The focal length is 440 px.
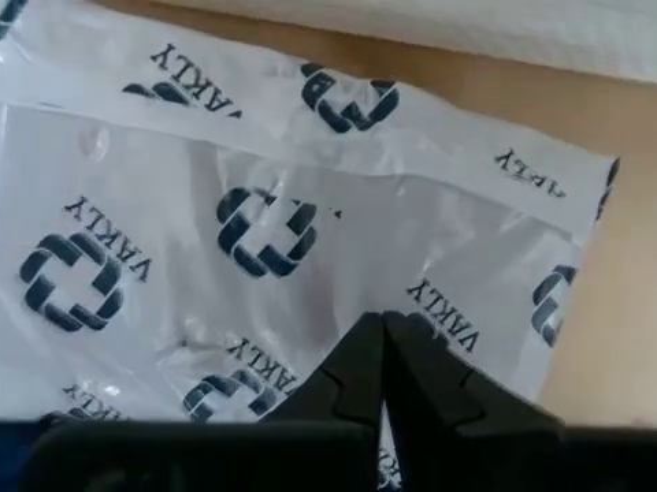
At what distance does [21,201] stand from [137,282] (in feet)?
0.118

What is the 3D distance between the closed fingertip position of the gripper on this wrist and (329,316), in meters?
0.016

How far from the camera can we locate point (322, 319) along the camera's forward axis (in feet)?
0.398

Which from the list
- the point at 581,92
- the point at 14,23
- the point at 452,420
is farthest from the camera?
the point at 581,92

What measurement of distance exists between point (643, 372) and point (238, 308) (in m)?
0.157

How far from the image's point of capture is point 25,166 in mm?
113

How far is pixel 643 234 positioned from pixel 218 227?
0.149 m

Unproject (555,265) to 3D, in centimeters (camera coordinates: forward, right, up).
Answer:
(12.7, 6.5, -0.6)

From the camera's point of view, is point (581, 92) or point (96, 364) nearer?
point (96, 364)

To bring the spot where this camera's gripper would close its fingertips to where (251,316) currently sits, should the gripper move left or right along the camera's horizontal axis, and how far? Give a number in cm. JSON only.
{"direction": "left", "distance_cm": 3.1}

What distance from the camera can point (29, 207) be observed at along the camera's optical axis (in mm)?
114

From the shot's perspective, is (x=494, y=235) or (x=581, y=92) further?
(x=581, y=92)

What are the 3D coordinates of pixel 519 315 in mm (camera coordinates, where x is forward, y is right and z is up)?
(127, 55, -20)

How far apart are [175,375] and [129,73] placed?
80mm

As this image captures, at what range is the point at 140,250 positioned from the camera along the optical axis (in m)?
0.117

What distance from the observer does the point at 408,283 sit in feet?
0.399

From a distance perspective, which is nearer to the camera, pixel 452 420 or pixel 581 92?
pixel 452 420

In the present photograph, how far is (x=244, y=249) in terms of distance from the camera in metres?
0.118

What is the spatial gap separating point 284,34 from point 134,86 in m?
0.048

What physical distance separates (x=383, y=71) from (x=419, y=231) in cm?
5.4

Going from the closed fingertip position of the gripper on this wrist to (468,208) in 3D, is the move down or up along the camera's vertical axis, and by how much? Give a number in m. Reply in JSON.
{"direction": "up", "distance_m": 0.030}

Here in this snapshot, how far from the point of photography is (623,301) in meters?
0.163

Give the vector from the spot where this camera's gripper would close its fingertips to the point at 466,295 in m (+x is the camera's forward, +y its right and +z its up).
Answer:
(0.015, 0.029, 0.006)

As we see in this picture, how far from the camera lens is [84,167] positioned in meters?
0.113

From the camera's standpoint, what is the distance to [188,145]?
11.4 cm

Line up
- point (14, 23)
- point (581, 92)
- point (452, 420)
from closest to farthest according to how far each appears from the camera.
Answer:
1. point (452, 420)
2. point (14, 23)
3. point (581, 92)

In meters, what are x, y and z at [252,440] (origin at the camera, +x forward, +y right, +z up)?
(0.035, -0.006, -0.015)
